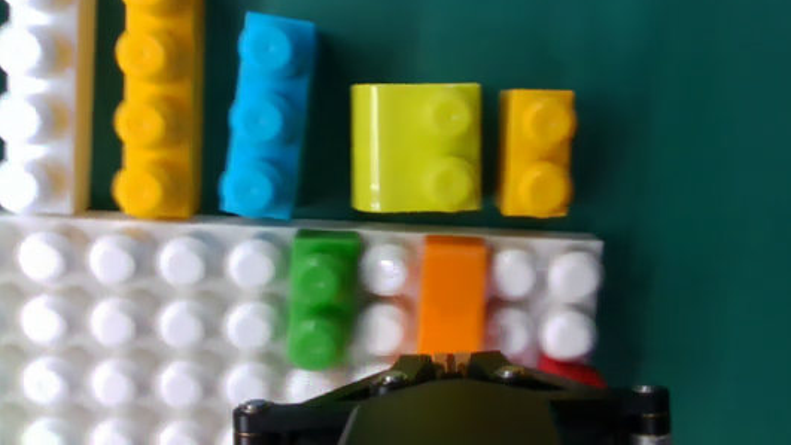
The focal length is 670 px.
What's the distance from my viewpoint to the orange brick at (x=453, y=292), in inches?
12.9 in.

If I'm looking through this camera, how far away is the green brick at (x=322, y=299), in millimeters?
315 mm.

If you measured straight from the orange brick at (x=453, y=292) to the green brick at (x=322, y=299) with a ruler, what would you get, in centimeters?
6.3 cm.

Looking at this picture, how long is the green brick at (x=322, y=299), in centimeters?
6.6 cm.

